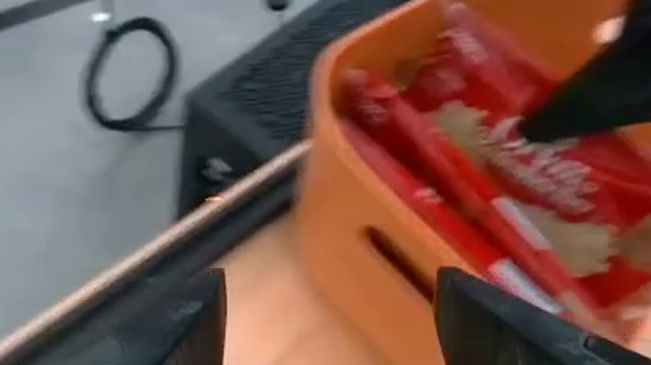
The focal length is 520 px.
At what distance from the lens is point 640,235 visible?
0.234 m

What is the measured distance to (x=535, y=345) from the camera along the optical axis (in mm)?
73

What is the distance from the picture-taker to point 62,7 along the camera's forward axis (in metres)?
1.473

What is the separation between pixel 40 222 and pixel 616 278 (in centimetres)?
115.4

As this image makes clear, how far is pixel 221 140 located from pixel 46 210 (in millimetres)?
653

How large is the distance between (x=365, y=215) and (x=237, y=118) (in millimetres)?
519

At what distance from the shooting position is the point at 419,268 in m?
0.194

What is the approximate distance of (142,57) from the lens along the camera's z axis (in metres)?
1.398

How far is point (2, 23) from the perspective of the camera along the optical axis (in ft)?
4.512

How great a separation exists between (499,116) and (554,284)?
8.3 centimetres

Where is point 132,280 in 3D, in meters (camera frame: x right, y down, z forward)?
(-0.093, 0.047, 0.240)

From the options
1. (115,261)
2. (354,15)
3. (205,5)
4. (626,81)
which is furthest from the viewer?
(205,5)

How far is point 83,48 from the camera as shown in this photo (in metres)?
1.398

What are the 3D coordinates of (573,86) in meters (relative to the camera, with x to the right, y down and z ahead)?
(0.106, -0.041, 0.231)

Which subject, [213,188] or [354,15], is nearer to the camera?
[213,188]

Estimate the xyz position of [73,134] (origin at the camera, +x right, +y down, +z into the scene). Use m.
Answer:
(-0.627, -0.121, 1.242)

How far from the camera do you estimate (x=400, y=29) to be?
0.828 feet

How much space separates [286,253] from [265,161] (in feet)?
1.260

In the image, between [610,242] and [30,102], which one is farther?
[30,102]

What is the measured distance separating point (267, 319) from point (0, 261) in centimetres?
101.0

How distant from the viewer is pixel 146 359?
6.4cm

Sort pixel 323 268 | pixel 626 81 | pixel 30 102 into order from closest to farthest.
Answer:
pixel 626 81
pixel 323 268
pixel 30 102
